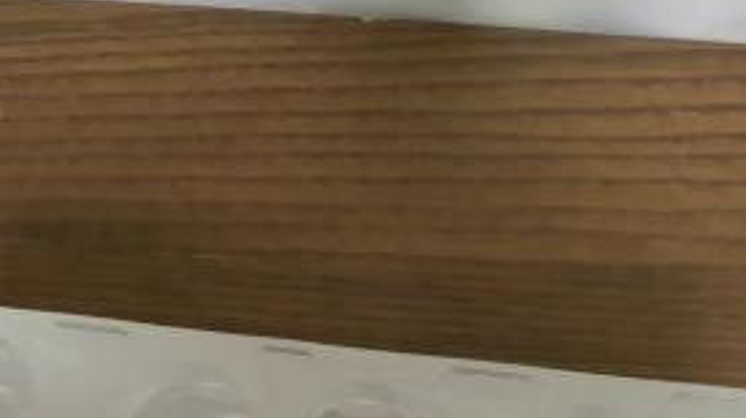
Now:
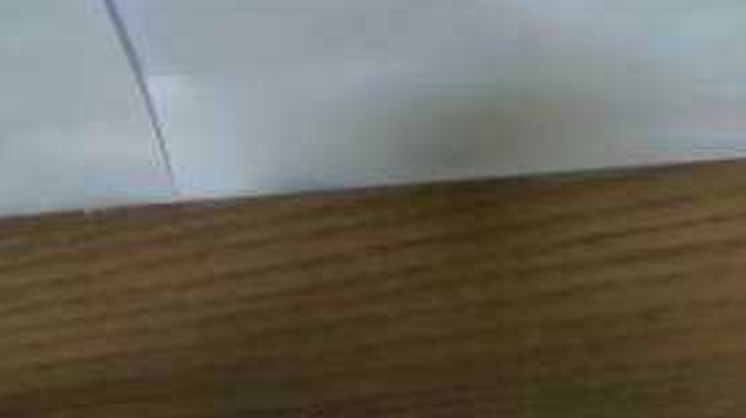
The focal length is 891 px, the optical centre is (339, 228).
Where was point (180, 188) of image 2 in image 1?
[475, 8]
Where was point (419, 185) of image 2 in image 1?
[741, 45]
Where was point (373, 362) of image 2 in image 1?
[692, 230]
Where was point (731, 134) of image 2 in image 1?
out of view
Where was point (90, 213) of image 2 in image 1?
[372, 20]
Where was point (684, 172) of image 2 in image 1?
out of view
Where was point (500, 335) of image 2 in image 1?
out of view
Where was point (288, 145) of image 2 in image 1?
out of view
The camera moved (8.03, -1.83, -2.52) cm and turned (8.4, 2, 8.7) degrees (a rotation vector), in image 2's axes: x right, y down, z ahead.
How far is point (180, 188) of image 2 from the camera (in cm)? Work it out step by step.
Same point in image 1: (475, 8)
Lens distortion: small
With the camera's turn undone = (475, 8) rotated by (-8.4, -2, -8.7) degrees = (416, 128)
Disparity in x = 416 - 180 = 236 px
Pixels from centre = 416 - 339 = 77 px
Depth = (focal length · move right - pixels from centre · move ahead) / disparity = (891 · 8.03 - 77 · (-2.52)) / 236 = (7154.73 - (-194.04)) / 236 = 7348.77 / 236 = 31.1 cm
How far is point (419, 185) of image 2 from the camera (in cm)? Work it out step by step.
Same point in image 1: (741, 45)
Lens distortion: small
With the camera's turn undone = (741, 45) rotated by (-8.4, -2, -8.7) degrees = (674, 125)
Disparity in x = 674 - 419 = 255 px
Pixels from centre = 674 - 339 = 335 px
Depth = (focal length · move right - pixels from centre · move ahead) / disparity = (891 · 8.03 - 335 · (-2.52)) / 255 = (7154.73 - (-844.2)) / 255 = 7998.93 / 255 = 31.4 cm
